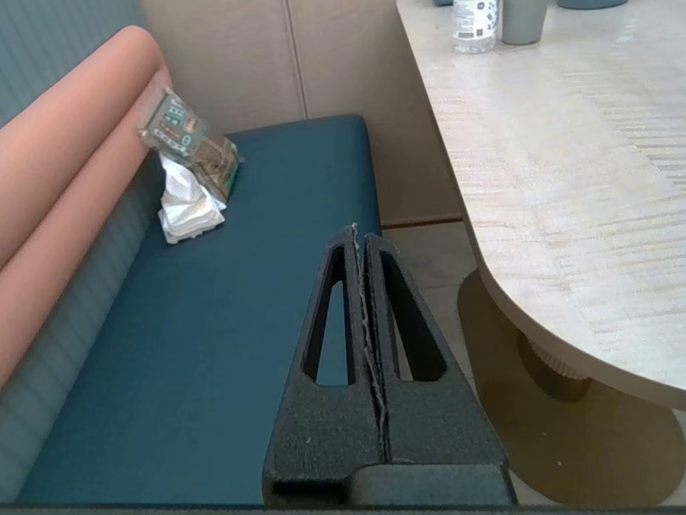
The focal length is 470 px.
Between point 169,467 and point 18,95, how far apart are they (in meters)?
0.647

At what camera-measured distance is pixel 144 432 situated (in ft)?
2.319

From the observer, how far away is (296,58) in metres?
1.441

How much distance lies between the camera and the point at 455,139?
581 millimetres

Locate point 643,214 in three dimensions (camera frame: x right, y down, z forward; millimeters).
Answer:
(265, -38, 428)

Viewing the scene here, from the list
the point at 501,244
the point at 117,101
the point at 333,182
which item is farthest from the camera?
the point at 333,182

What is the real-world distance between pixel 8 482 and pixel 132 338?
291mm

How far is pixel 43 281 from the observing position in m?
0.697

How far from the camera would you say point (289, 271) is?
956 millimetres

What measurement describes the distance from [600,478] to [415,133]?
3.670 feet

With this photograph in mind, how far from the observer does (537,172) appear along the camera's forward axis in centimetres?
50.0

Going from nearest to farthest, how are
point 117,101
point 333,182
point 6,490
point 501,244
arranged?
point 501,244, point 6,490, point 117,101, point 333,182

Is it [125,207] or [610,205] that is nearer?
[610,205]

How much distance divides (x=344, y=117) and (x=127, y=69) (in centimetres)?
67.8

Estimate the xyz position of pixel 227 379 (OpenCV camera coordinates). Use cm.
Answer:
(-19.3, 20.3, 76.2)

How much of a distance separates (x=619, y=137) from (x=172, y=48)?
130.6 centimetres

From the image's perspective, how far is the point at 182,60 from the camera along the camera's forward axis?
1.429m

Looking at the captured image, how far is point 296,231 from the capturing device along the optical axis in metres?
1.058

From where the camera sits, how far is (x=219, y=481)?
0.631 meters

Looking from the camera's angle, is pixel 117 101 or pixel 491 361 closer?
pixel 117 101

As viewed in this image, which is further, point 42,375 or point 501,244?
point 42,375

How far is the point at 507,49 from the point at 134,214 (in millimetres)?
858

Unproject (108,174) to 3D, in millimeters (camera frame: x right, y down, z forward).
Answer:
(-466, -165, 896)
